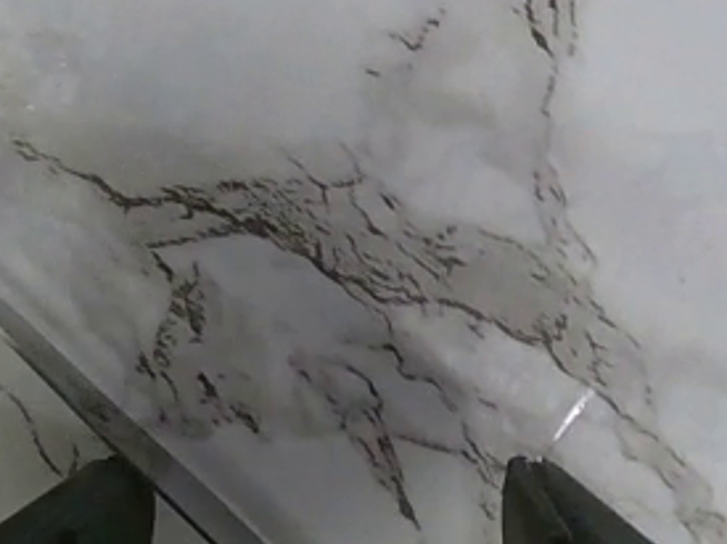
[request] i need the depth for the spot at pixel 54,310
Round it.
[reply] 15 cm.
[request] Along the viewing direction, how far away is the spot at pixel 662,175? Round it.
[reply] I'd say 17 cm.
[request] The spot at pixel 54,310 to the spot at pixel 709,143, how far? Round it.
[reply] The distance is about 10 cm.
[request] I want to know how far the spot at pixel 709,143 is from the camera. Round it.
[reply] The camera is 17 cm from the spot at pixel 709,143.
[request] At what distance from the camera does the spot at pixel 204,93 appear? Round it.
[reply] 15 cm, roughly.
[request] Say the depth of the spot at pixel 635,426. Round it.
[reply] The depth is 17 cm.
